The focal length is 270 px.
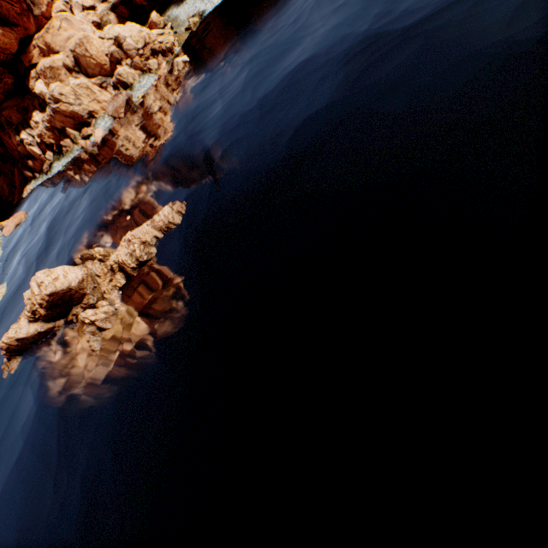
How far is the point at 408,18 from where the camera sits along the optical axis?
13.6 metres

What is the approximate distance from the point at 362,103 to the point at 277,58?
1120cm

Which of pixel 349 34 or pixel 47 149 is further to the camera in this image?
pixel 47 149

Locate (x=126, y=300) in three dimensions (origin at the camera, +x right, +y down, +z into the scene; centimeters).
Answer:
(-828, 146, 1537)

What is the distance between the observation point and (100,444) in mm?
11258

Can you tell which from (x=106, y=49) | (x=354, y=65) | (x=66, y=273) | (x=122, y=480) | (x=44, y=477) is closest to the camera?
(x=122, y=480)

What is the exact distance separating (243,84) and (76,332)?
20831 mm

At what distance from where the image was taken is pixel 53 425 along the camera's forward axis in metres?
13.5

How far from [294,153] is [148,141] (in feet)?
65.2

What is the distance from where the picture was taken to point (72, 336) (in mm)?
16719

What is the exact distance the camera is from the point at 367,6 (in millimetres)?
16312

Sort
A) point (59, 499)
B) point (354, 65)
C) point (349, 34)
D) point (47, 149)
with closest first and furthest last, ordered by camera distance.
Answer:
point (59, 499) → point (354, 65) → point (349, 34) → point (47, 149)

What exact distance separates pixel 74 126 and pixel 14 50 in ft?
46.5

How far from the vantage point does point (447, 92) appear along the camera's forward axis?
1025cm

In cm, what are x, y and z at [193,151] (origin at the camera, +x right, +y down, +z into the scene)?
(-592, -899, 2005)

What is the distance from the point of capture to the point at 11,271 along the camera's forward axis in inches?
1230

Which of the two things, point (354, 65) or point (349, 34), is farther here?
point (349, 34)

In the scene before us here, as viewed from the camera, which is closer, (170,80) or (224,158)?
(224,158)

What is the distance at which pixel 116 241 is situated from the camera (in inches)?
771

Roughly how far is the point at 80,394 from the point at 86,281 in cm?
725

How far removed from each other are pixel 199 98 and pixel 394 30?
56.2 ft

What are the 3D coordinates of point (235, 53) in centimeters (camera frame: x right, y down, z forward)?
(-357, -2022, 2512)

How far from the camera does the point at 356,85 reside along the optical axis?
13.3m
